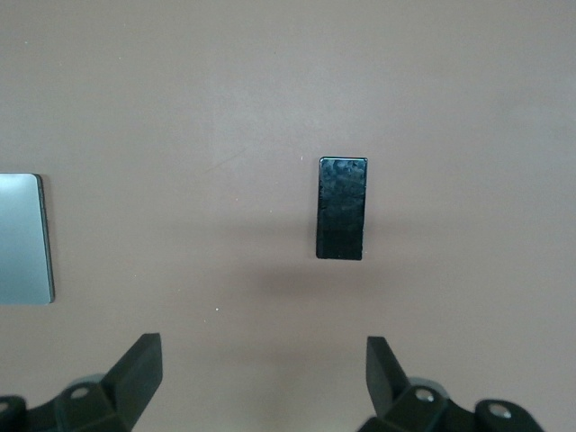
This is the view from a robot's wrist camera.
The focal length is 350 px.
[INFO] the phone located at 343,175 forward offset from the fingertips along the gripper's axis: 37 cm.
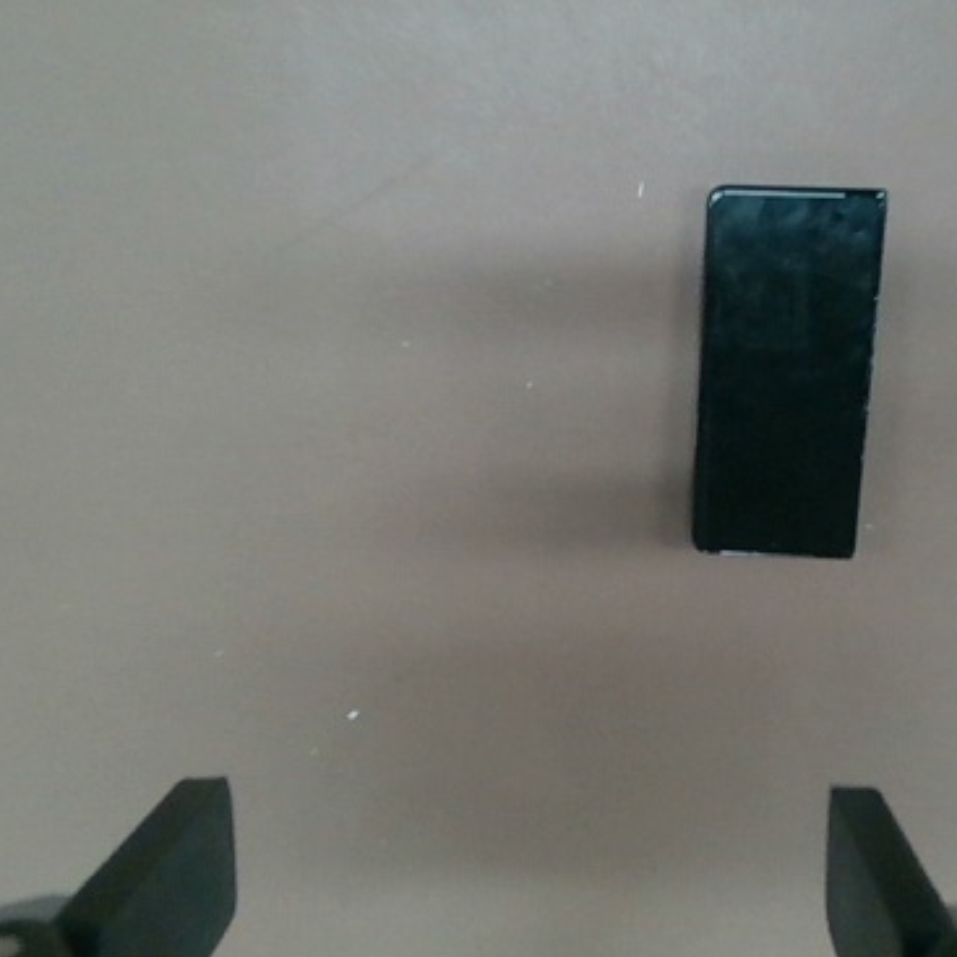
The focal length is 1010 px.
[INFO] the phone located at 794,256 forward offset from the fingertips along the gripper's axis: 26 cm.
